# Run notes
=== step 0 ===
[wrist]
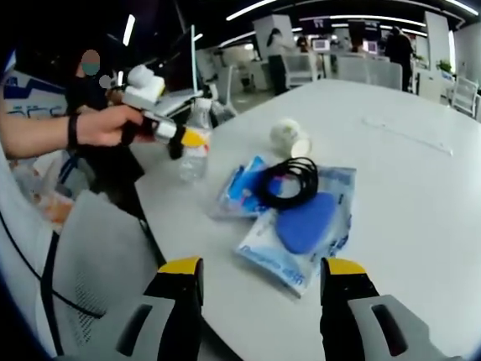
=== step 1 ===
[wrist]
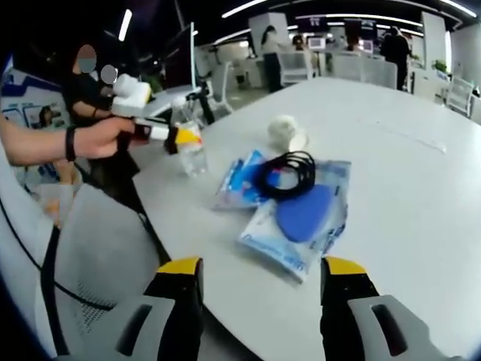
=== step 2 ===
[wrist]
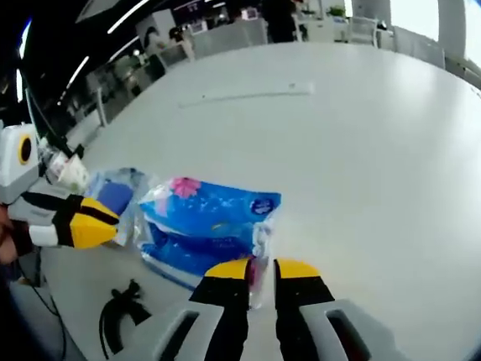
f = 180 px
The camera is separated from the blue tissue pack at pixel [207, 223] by 162 millimeters.
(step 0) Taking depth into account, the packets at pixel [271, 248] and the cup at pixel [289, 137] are 220 millimeters apart.
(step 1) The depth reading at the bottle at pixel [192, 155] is 365 millimeters.
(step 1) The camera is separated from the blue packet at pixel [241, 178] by 313 millimeters.
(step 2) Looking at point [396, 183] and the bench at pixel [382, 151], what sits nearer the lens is point [396, 183].
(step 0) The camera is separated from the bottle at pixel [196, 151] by 343 millimeters.
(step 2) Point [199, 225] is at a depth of 157 millimeters.
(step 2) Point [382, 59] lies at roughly 351 millimeters from the camera.
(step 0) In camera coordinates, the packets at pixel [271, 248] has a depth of 219 millimeters.
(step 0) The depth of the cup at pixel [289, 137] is 339 millimeters.
